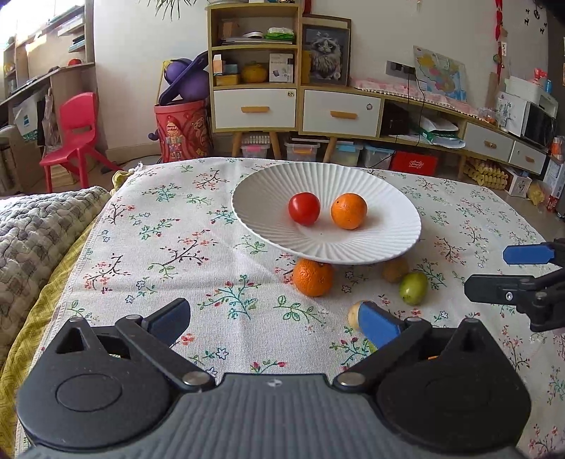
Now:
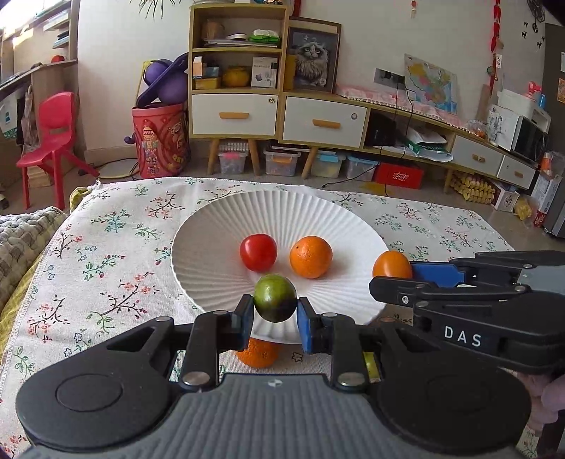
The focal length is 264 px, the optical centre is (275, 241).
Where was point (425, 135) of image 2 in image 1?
[437, 123]
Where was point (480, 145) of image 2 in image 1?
[491, 132]
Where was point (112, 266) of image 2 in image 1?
[168, 227]
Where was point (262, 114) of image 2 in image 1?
[281, 107]
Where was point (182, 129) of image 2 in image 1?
[204, 124]
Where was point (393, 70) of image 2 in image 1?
[404, 62]
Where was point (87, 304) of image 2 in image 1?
[147, 258]
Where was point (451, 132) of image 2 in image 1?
[463, 120]
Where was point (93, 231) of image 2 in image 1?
[144, 201]
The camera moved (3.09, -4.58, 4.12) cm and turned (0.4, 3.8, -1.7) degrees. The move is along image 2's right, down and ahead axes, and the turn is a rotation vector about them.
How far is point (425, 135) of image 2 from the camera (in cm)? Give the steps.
Same point in image 1: (437, 123)
Lens distortion: too large to triangulate
Depth by eye ≈ 114.9 cm
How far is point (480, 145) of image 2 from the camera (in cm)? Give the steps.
Same point in image 1: (491, 132)
Lens distortion: too large to triangulate
Depth by eye ≈ 108.1 cm
